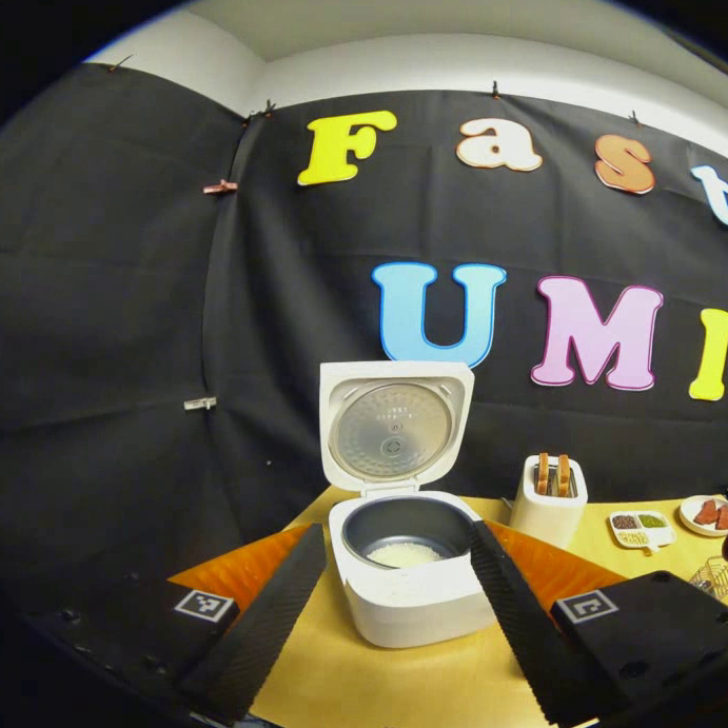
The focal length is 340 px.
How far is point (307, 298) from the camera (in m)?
0.859
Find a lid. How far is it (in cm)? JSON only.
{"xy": [394, 402], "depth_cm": 52.0}
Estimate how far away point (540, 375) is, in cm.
79.2
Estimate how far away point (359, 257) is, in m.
0.834
